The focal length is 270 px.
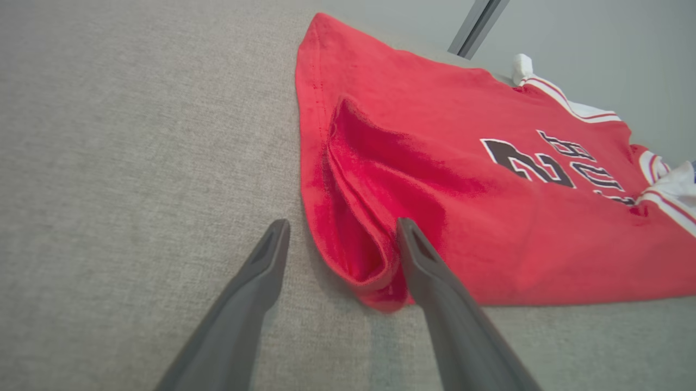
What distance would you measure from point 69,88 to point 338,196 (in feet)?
0.473

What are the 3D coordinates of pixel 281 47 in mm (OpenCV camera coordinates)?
(-51, -123, 200)

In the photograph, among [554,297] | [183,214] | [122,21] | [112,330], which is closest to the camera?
[112,330]

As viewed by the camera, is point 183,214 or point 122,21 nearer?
point 183,214

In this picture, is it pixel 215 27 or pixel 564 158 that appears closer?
pixel 215 27

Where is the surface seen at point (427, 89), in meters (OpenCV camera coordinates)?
(0.064, -0.096, 0.213)

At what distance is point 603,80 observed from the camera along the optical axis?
65.4 cm

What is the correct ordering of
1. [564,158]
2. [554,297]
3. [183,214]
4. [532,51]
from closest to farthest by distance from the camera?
[183,214] → [554,297] → [564,158] → [532,51]

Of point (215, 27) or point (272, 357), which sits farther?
point (215, 27)

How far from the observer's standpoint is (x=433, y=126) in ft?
0.600

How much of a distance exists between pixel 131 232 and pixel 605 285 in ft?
0.797

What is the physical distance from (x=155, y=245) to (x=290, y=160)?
6.9 centimetres

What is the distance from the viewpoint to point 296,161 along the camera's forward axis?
138mm

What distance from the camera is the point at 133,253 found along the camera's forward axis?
0.311 ft

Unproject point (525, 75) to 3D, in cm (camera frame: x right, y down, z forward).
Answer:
(20.7, -15.5, 30.3)

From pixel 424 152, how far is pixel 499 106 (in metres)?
0.159

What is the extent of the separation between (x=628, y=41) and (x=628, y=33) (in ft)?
0.065

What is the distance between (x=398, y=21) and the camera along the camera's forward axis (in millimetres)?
558

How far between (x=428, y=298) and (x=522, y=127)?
22.2 cm

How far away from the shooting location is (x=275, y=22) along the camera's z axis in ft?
0.740

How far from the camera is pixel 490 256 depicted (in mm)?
121

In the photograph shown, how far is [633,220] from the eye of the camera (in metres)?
0.189

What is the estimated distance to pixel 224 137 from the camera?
13.3cm
